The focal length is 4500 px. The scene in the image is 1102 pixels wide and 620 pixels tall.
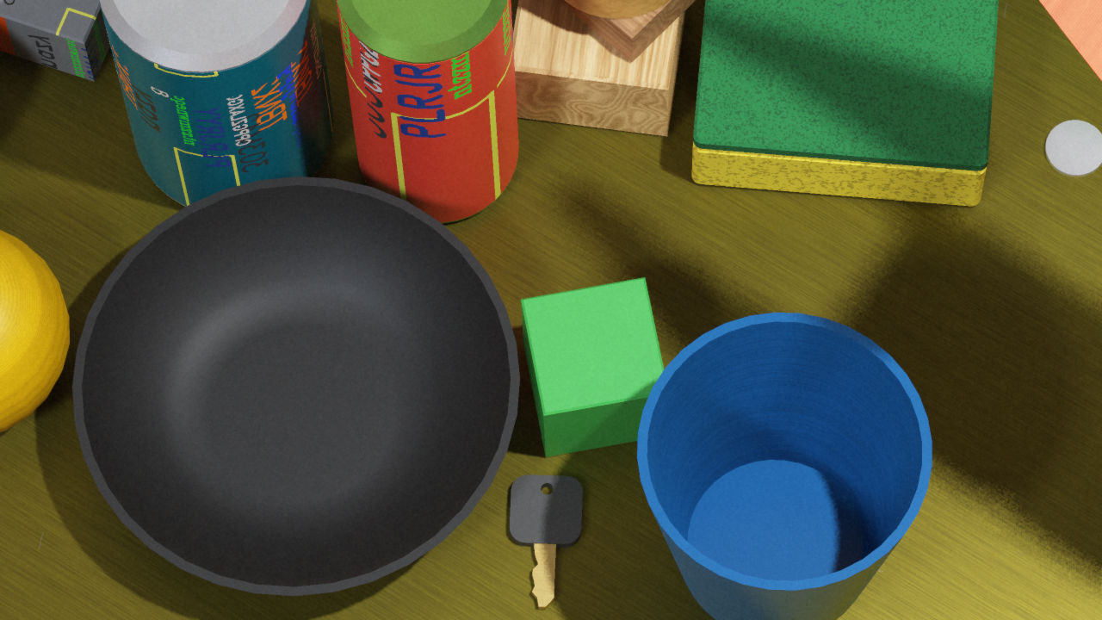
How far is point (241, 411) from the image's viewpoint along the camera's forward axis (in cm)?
145.0

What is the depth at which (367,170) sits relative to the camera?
1.46m

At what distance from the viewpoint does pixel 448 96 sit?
1.38 m

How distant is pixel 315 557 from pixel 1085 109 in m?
0.30

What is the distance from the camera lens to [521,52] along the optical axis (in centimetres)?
145.6

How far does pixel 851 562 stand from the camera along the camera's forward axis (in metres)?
1.43

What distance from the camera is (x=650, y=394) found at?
4.452 feet

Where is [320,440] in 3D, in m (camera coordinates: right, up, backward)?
(-0.074, -0.042, -1.446)

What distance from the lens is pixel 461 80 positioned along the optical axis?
1.37 metres

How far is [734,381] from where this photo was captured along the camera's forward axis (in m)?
1.39

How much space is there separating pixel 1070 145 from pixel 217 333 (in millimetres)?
287

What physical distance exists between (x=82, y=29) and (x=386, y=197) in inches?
4.61

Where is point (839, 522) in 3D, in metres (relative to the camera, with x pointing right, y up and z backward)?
(0.092, -0.068, -1.433)

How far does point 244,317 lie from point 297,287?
2.0 centimetres

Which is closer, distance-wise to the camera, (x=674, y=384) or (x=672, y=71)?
(x=674, y=384)

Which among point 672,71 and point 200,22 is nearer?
point 200,22
